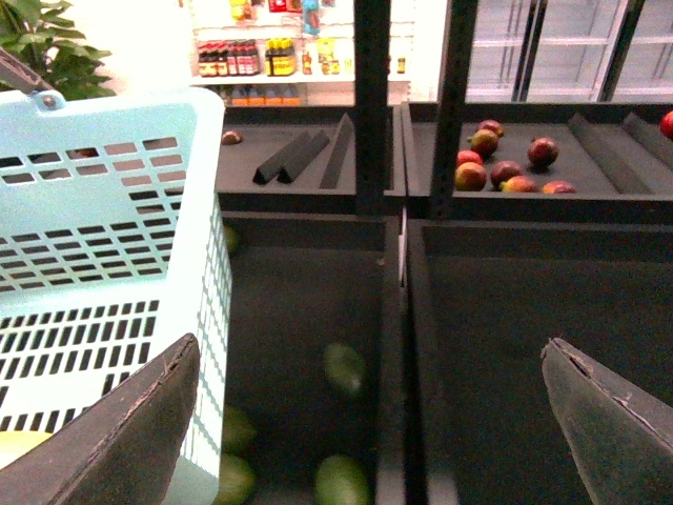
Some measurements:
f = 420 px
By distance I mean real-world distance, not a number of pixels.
The point at (78, 180) and the point at (184, 141): distance? Reply in plain English.
Answer: Going straight from the point at (78, 180) to the point at (184, 141) covers 9.8 cm.
Is the separation between the point at (444, 68) and the camera under 100 cm? (Y/N)
Answer: Y
how far is the point at (373, 255) from the point at (417, 251) in real life
Reply in plain English.
Answer: In the real scene, the point at (417, 251) and the point at (373, 255) are separated by 13.2 cm, point to point.
Can you tell how far the point at (373, 255) is from the camera? Reply in plain English.
Answer: The distance between the lens and the point at (373, 255) is 86.5 cm.
